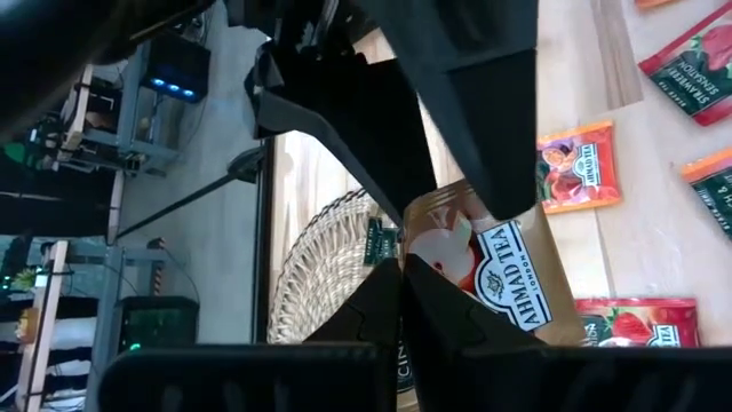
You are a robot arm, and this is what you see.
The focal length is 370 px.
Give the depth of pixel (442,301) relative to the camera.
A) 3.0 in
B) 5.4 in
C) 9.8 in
A
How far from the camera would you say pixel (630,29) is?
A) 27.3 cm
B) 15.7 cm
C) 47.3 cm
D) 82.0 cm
A
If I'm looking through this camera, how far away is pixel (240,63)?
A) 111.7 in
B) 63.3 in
A
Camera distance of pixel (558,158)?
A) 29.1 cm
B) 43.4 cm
A
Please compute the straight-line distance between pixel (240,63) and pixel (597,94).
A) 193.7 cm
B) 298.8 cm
B
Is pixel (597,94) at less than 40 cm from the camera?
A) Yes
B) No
A
